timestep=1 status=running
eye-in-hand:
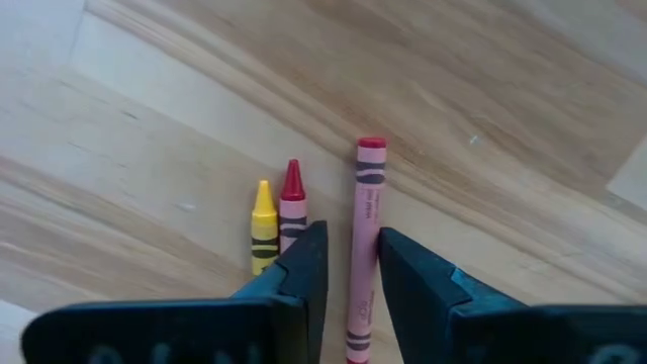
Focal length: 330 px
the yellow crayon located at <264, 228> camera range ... 10.3 centimetres
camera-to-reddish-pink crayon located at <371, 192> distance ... 10.2 centimetres
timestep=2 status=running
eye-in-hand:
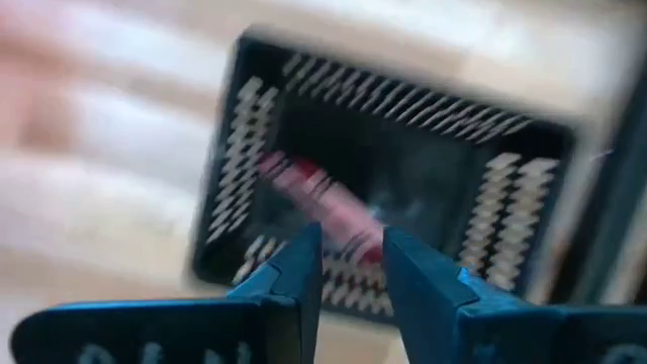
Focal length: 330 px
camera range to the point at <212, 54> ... 18.4 centimetres
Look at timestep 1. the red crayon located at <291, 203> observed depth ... 10.1 centimetres
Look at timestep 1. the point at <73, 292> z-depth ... 11.6 centimetres
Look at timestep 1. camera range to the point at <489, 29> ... 9.5 centimetres
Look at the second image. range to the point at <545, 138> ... 15.4 centimetres
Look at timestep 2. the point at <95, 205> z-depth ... 19.3 centimetres
